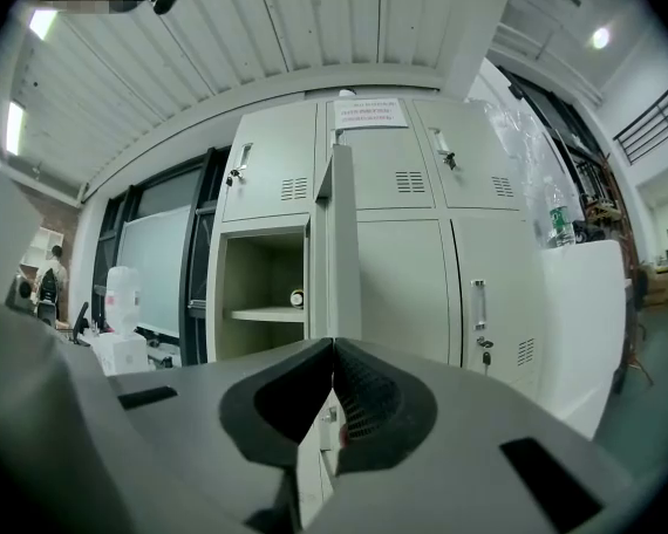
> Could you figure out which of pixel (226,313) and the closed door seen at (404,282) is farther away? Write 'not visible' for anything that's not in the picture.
Pixel (226,313).
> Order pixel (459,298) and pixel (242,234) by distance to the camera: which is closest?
Pixel (459,298).
